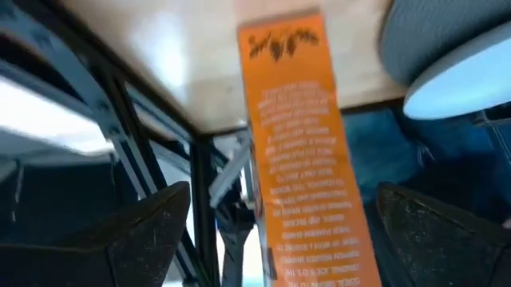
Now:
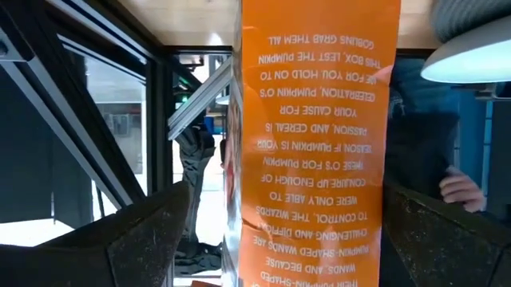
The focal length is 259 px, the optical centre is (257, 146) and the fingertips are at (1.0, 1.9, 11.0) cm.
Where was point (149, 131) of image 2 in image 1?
[195, 205]
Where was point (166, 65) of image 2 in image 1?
[204, 147]
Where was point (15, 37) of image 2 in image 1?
[123, 123]
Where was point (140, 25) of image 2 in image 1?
[186, 120]
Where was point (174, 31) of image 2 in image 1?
[208, 119]
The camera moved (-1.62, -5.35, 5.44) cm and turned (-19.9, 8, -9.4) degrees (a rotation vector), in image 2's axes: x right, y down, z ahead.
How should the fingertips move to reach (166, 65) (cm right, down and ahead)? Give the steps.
Same point in image 1: (204, 147)
Lens distortion: small
Without the rotation = (204, 147) rotated by (19.9, -8, 9.4) degrees = (168, 38)
Disparity in y = 38 - 65 = -27 px
Pixels from centre = 38 - 146 = -108 px
Depth = (focal length · move down - pixels from centre · move ahead) / disparity = (259 · (-5.35) - (-108) · 5.44) / (-27) = (-1385.65 - (-587.52)) / (-27) = -798.13 / (-27) = 29.6 cm
Right of the camera = (x - centre x) · depth / focal length = (166 - 257) · 29.6 / 259 = -10.4 cm
Down from the camera = (y - centre y) · depth / focal length = (65 - 146) · 29.6 / 259 = -9.3 cm
From the fingertips = (right, down, depth) - fingertips = (-10.4, -9.3, 29.6) - (1.0, 1.9, 11.0) = (-11.4, -11.2, 18.6) cm
If I closed now, would that point be between the fingertips? no
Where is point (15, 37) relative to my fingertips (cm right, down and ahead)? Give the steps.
Same point in image 1: (123, 123)
Lens distortion: small
Without the rotation = (123, 123) rotated by (19.9, -8, 9.4) degrees = (68, -13)
Disparity in x = 68 - 15 = 53 px
Pixels from centre = 68 - 257 = -189 px
Depth = (focal length · move right - pixels from centre · move ahead) / disparity = (259 · (-1.62) - (-189) · 5.44) / 53 = (-419.58 - (-1028.16)) / 53 = 608.58 / 53 = 11.5 cm
Right of the camera ≈ -10.9 cm
Down from the camera ≈ -4.9 cm
From the fingertips = (right, down, depth) - fingertips = (-10.9, -4.9, 11.5) - (1.0, 1.9, 11.0) = (-11.9, -6.8, 0.5) cm
If I closed now, would that point be between the fingertips? no
